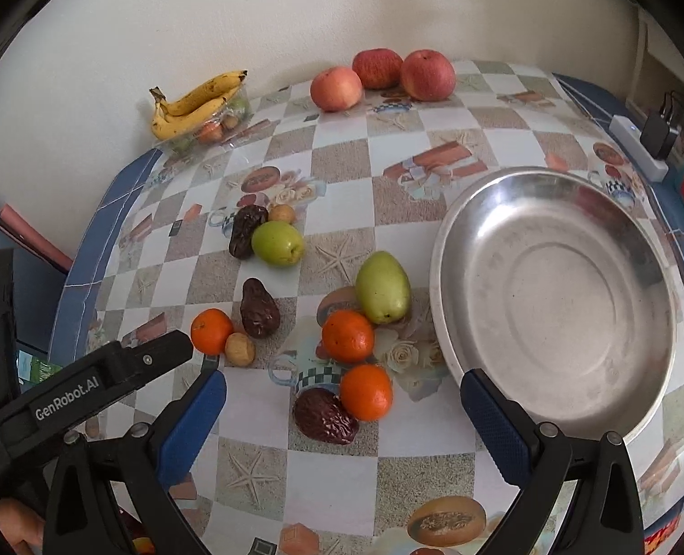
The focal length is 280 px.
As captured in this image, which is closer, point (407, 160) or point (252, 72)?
point (407, 160)

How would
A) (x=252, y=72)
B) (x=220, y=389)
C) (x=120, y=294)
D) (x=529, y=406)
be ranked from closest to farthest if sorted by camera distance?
(x=220, y=389)
(x=529, y=406)
(x=120, y=294)
(x=252, y=72)

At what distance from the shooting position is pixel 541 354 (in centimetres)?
15.7

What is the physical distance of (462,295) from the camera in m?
0.19

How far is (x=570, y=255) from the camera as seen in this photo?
0.18 meters

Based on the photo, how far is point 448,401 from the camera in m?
0.16

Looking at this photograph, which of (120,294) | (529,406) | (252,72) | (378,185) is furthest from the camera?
(252,72)

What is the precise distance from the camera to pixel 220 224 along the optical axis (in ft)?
0.98

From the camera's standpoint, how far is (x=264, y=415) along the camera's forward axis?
190 mm

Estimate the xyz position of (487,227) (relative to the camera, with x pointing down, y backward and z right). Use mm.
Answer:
(-42, -205, 120)

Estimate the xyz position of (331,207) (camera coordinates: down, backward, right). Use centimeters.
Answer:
(-6.8, -26.3, -1.0)

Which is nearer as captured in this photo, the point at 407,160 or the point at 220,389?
the point at 220,389

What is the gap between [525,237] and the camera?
0.20m

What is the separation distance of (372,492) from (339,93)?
16.74 inches

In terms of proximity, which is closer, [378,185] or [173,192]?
[378,185]

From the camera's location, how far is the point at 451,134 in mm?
261

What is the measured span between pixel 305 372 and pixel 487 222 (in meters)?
0.19

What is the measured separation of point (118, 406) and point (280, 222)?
298 mm

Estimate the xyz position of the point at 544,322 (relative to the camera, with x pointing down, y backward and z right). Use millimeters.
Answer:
(32, -166, 153)

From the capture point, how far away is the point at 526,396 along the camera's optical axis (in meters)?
0.15

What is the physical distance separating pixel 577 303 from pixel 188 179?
50.5cm

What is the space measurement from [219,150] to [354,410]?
0.42 meters

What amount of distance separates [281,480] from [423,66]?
45.8 centimetres
